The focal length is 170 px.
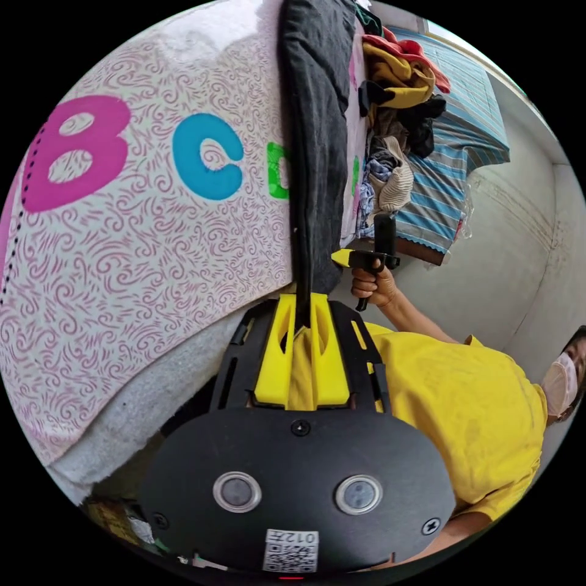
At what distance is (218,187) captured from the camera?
7.0 centimetres

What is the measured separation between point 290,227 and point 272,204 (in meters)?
0.03

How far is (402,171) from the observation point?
0.46 meters

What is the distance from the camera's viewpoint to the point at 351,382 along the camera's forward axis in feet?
0.22

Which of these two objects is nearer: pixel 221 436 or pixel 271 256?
pixel 221 436

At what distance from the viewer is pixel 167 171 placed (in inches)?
1.81

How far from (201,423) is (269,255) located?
109mm

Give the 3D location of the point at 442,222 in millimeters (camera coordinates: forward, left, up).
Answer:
(692, -814, 425)

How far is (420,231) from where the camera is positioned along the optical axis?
776 millimetres

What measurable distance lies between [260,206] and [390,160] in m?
0.67

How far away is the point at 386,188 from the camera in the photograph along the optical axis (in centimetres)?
50.3

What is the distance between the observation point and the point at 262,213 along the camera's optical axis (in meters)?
0.10

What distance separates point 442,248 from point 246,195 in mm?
1114

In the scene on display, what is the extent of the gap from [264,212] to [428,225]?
41.36 inches

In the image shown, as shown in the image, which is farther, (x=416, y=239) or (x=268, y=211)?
(x=416, y=239)

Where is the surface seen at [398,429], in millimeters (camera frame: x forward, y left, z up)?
(43, -36, -46)

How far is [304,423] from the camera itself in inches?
1.92

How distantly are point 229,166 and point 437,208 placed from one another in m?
1.10

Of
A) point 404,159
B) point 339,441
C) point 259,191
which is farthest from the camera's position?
point 404,159

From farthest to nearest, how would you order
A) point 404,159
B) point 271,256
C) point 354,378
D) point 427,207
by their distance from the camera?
point 427,207 > point 404,159 > point 271,256 > point 354,378

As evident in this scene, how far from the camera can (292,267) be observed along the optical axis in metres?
0.16

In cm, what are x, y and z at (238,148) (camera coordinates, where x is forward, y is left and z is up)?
(6.9, 3.1, 8.2)

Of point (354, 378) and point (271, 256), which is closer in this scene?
point (354, 378)
